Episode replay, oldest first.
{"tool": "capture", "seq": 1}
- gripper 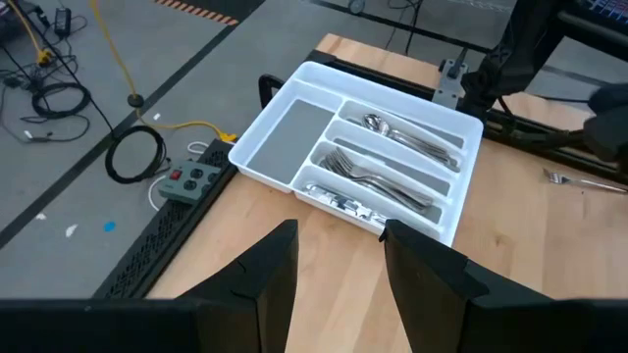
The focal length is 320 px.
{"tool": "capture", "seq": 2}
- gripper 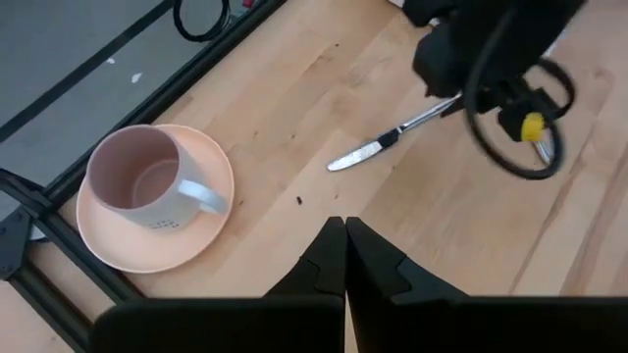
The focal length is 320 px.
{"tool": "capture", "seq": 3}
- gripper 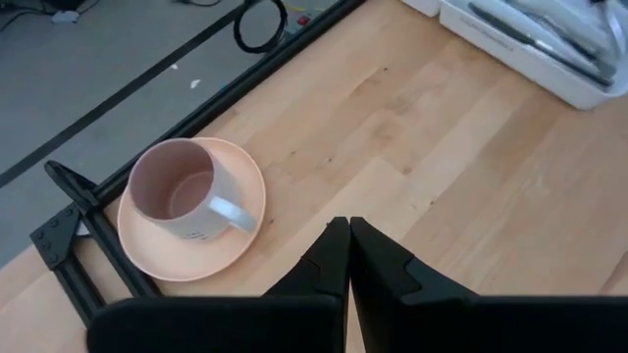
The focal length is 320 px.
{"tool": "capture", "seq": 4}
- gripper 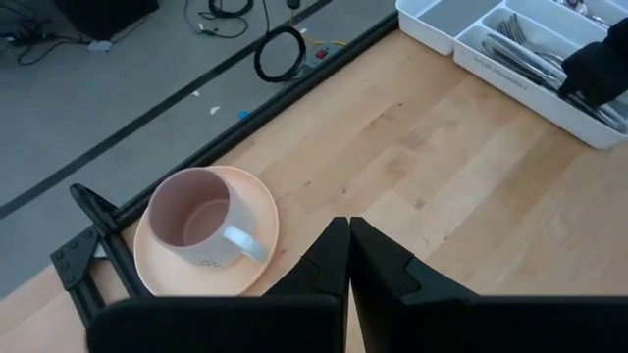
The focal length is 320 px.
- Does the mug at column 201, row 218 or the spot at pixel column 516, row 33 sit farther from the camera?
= spot at pixel column 516, row 33
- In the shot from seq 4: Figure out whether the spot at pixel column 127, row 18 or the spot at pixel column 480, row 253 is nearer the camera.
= spot at pixel column 480, row 253
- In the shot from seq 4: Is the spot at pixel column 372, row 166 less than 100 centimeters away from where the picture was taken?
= yes
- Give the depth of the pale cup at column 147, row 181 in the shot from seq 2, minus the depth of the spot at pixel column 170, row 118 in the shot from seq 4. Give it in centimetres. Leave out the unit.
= -131
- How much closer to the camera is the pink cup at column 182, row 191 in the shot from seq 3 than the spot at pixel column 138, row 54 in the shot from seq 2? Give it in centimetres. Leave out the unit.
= 116
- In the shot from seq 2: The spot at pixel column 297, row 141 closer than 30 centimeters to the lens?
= no
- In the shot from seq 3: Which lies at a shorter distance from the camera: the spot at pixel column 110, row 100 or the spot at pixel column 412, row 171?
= spot at pixel column 412, row 171
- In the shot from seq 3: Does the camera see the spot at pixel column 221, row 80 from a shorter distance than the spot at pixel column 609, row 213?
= no
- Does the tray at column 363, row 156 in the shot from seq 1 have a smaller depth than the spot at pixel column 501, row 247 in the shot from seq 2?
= no
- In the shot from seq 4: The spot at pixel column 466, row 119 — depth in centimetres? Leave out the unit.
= 47
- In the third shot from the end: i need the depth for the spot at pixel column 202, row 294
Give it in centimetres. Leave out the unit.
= 36
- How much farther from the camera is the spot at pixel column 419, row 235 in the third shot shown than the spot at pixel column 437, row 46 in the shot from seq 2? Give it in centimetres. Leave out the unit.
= 13
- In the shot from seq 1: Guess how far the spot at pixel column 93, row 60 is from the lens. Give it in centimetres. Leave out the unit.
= 209
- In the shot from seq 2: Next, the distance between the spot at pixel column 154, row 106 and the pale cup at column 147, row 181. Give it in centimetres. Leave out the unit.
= 11
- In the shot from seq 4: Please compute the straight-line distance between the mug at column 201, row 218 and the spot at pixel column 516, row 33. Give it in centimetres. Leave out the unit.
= 54
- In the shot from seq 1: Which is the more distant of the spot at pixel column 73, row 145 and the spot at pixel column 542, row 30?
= spot at pixel column 73, row 145
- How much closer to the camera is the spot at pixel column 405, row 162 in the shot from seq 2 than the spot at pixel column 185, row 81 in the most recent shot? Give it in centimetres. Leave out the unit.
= 140
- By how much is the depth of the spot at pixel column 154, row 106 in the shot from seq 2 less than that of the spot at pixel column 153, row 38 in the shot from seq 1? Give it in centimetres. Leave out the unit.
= 180
